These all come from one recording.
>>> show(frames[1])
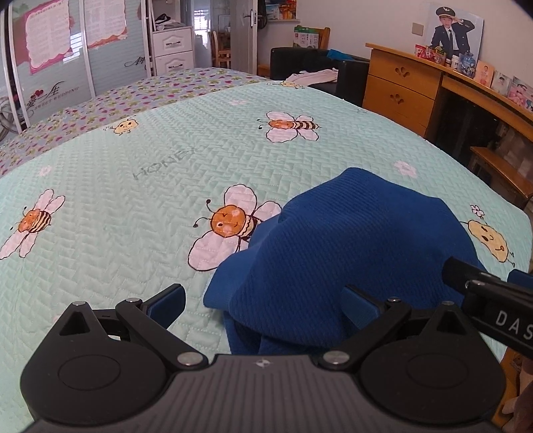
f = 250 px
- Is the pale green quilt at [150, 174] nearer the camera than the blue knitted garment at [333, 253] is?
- no
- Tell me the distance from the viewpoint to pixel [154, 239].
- 0.258 m
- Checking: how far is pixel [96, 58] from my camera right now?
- 1.352 m
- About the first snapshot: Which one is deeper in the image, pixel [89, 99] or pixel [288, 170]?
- pixel [89, 99]
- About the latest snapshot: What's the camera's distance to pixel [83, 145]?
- 0.476 m
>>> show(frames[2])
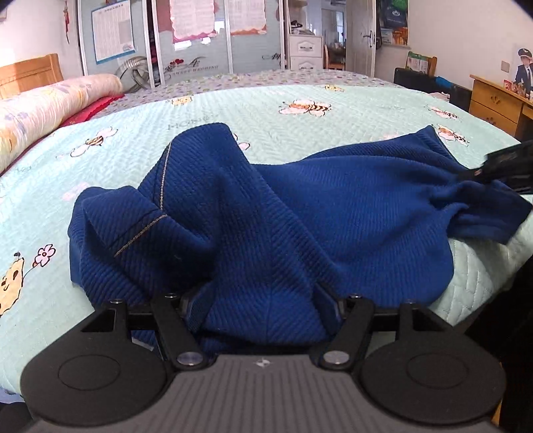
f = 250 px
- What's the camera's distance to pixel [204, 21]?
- 1.671 m
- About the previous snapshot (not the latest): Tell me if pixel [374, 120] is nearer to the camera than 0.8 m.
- yes
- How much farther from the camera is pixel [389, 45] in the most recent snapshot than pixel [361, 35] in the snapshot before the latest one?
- 0.688 m
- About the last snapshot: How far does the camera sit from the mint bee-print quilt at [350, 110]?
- 0.554 m
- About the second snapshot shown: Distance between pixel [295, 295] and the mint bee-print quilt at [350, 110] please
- 0.575 m
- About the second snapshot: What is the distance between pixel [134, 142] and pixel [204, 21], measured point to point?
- 2.138 m
